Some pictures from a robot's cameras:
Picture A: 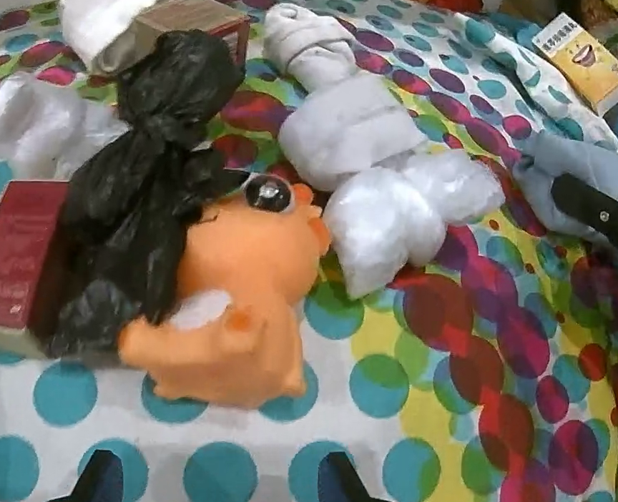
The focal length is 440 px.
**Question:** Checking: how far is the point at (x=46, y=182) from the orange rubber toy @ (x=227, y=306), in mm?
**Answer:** 90 millimeters

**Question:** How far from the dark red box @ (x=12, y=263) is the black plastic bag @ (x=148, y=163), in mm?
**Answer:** 57 millimeters

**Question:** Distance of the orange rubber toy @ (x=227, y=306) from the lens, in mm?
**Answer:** 109 millimeters

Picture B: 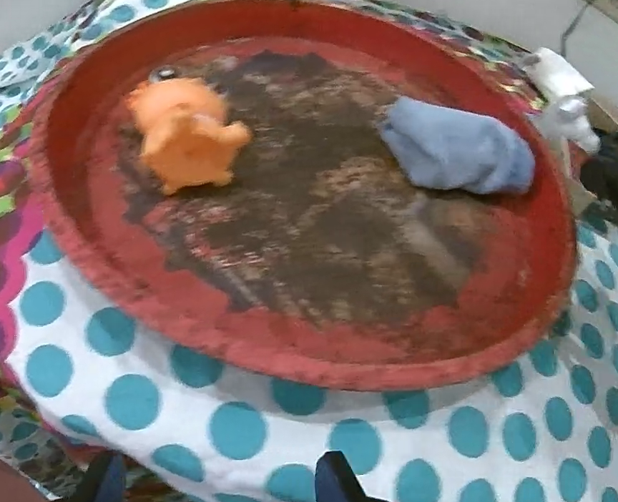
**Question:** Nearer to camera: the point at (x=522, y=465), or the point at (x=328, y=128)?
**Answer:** the point at (x=522, y=465)

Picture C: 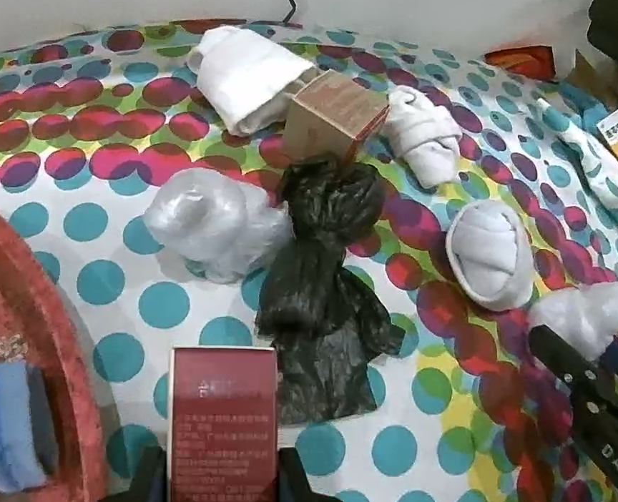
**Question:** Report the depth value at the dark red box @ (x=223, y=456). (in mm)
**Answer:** 98 millimeters

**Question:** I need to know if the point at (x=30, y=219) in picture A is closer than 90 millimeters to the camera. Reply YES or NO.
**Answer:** NO

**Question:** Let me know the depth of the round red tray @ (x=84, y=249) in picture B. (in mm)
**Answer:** 155 millimeters

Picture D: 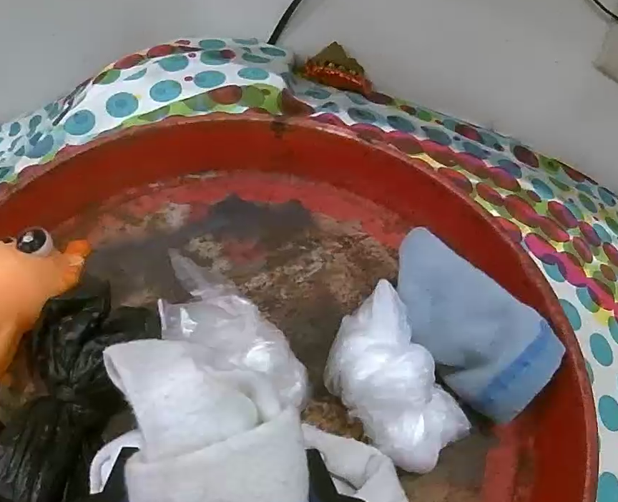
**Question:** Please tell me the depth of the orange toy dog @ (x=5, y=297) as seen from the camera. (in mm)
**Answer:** 147 millimeters

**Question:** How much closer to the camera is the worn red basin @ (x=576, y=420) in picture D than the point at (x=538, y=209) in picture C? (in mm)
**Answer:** 137 millimeters

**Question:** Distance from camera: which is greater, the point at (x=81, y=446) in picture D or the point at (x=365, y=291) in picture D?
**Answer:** the point at (x=365, y=291) in picture D

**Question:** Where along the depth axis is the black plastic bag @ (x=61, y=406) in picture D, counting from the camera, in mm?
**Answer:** 135 millimeters

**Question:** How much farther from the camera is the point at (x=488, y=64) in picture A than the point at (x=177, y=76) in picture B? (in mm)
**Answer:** 98 millimeters

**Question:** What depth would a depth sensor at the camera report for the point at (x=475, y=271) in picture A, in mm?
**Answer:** 197 millimeters

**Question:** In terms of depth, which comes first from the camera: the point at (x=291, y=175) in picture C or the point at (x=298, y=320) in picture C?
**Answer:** the point at (x=298, y=320) in picture C

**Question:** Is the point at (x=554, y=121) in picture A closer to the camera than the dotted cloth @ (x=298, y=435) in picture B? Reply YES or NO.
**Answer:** NO

